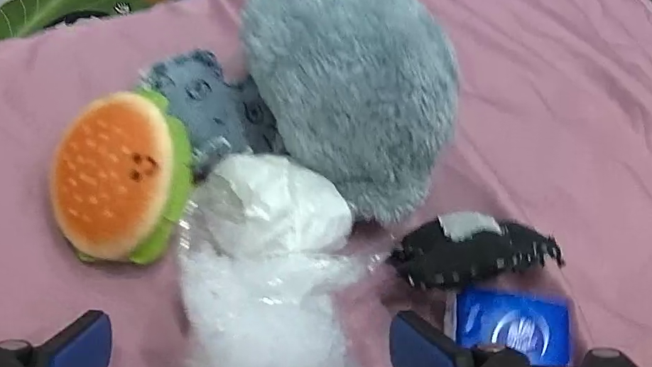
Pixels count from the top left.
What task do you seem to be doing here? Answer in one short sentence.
I seem to be reaching for one of the assorted items laid out on a pink cloth, perhaps to pick it up.
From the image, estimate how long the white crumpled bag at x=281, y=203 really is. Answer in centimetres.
5 cm.
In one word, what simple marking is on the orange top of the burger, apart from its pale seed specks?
Face
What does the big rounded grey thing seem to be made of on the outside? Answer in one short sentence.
It seems to be covered in soft, fluffy plush fabric.
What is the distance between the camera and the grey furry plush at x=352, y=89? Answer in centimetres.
17 cm.
